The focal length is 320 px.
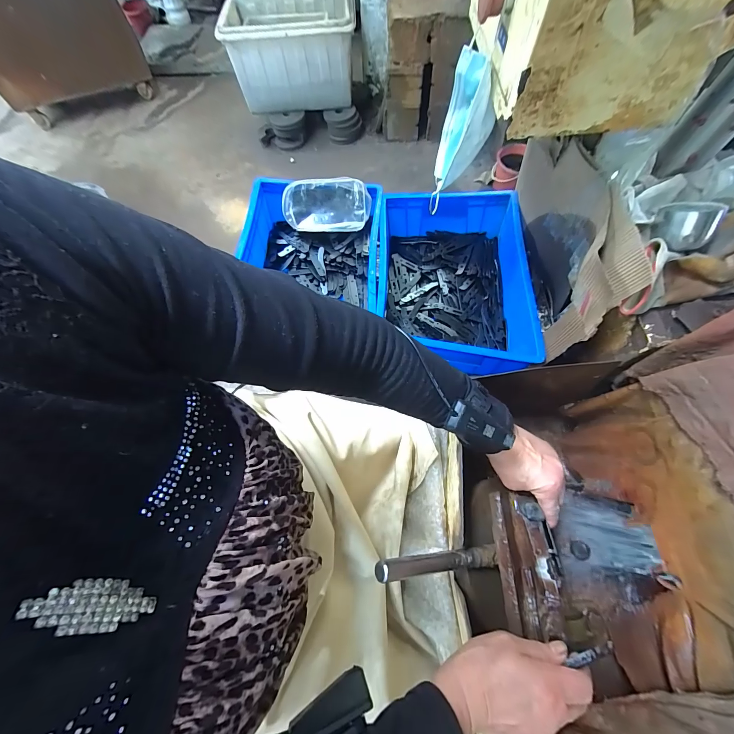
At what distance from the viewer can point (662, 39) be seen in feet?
0.971

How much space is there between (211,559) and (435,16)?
7.087ft

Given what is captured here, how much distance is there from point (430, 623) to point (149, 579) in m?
0.414

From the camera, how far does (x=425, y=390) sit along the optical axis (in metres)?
0.311

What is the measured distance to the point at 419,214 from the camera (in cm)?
75.8

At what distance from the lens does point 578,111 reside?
0.354 meters

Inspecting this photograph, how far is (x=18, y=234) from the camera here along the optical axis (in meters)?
0.123

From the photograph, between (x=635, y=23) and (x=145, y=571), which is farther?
(x=635, y=23)

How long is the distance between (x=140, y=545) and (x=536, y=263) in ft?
2.546

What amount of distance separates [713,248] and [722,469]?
0.289m

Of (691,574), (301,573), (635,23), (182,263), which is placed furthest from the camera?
(691,574)

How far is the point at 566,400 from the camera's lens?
535 millimetres

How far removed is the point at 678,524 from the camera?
0.351 meters

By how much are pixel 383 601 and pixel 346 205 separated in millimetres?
770

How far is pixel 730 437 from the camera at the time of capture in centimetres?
30.8

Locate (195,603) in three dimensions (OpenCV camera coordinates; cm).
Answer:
(-9.7, 13.3, 17.7)

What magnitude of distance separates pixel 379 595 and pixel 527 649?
0.231 m

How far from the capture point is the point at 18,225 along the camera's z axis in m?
0.123

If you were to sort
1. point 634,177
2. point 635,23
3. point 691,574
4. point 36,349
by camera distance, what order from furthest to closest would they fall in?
point 634,177, point 691,574, point 635,23, point 36,349

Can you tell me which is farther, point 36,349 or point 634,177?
point 634,177

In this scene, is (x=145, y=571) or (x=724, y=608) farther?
(x=724, y=608)

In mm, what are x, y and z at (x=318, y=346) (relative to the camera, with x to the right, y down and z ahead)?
(-36, -15, 237)

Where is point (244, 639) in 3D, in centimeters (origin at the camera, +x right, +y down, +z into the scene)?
(-7.4, 16.4, 19.0)
